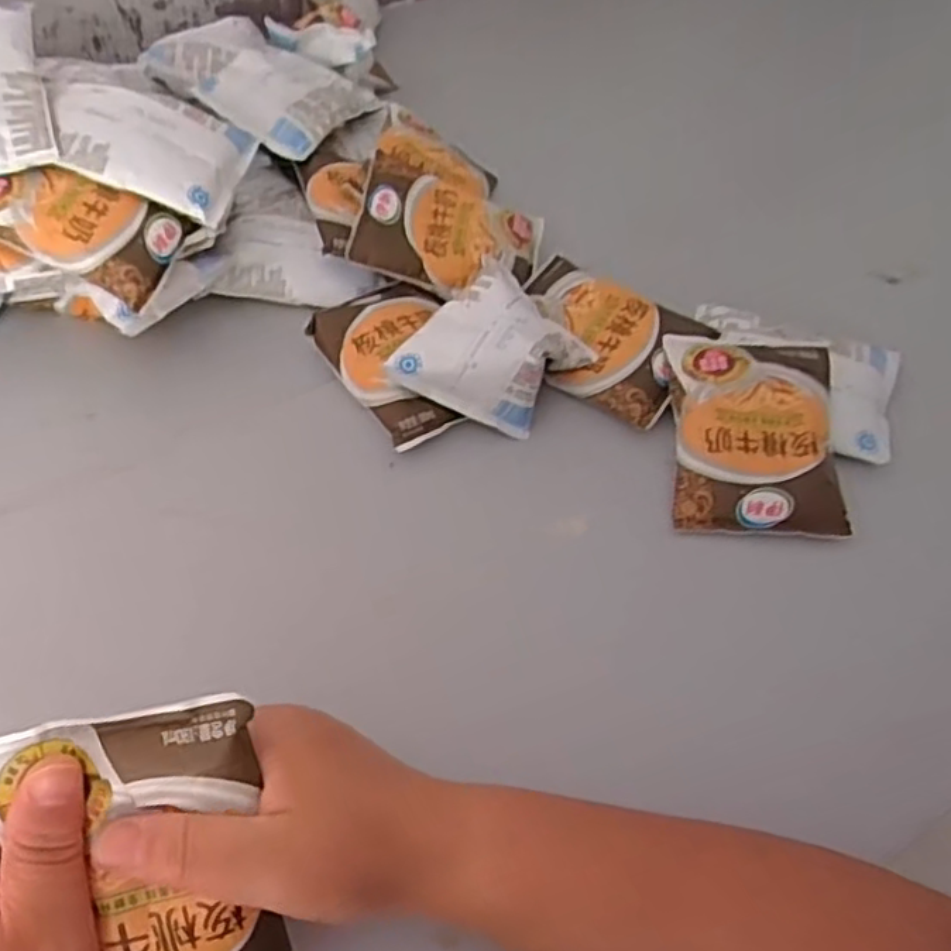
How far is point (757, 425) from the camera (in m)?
0.48
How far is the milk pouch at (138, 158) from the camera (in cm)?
50.3
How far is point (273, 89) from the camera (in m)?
0.60
